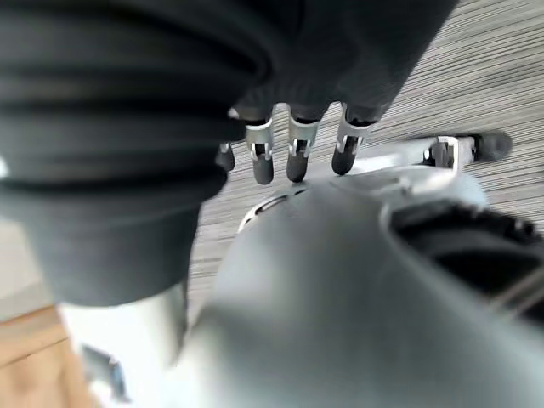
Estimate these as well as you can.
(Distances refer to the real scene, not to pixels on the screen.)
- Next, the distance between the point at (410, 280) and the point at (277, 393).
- Around 2.0 in.
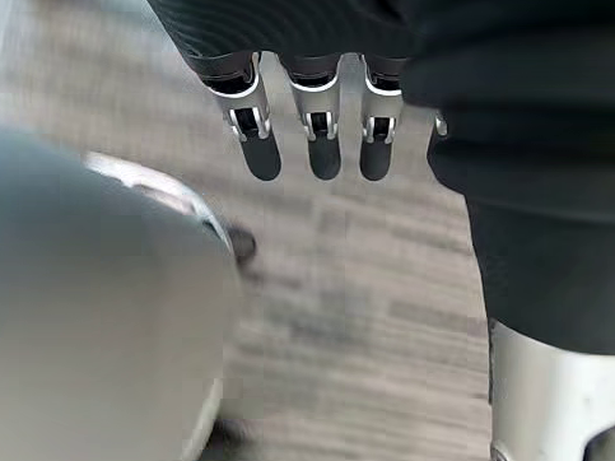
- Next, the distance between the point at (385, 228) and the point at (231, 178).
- Around 9.7 in.
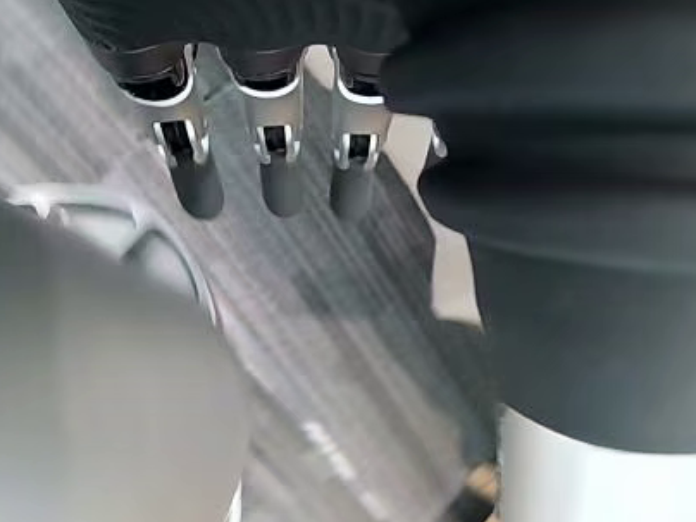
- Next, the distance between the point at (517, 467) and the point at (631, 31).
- Around 2.3 in.
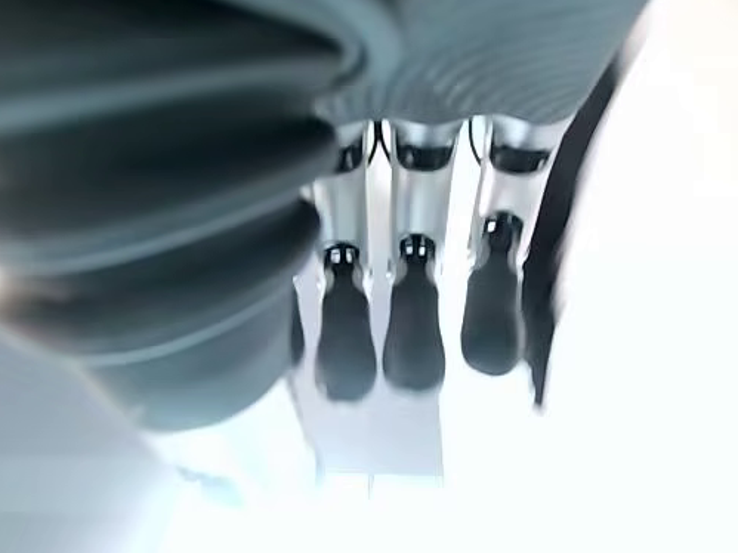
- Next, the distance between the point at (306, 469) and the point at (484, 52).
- Around 6.0 in.
